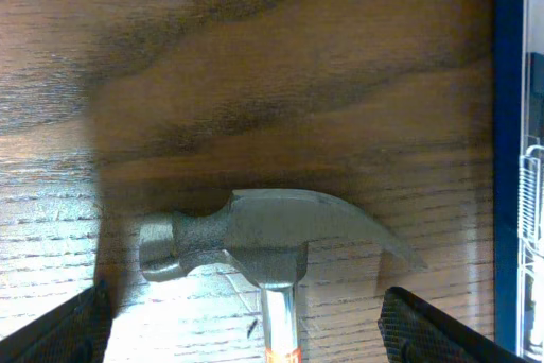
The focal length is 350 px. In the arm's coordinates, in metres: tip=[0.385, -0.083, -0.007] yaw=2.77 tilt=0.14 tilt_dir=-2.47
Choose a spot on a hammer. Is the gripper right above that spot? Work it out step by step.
Hammer: pixel (257, 235)
Going straight down, the gripper lands at: (241, 304)
Gap right in the image ≈ 0.002 m
Gap up in the image ≈ 0.029 m
Image right, in the arm's axes = (cos(yaw), sin(yaw)) = (cos(2.77), sin(2.77)) = (-0.932, 0.363)
Image up, in the arm's axes = (-sin(yaw), cos(yaw)) = (-0.363, -0.932)
Move = gap right × image right + gap up × image up = 0.002 × (-0.932, 0.363) + 0.029 × (-0.363, -0.932) = (-0.012, -0.026) m
Target = tip + move = (0.385, -0.083) + (-0.012, -0.026) = (0.373, -0.109) m
Length of the move = √((-0.012)² + (-0.026)²) = 0.029 m
Lined up (within 0.02 m)? 0.029 ≥ 0.02, so no
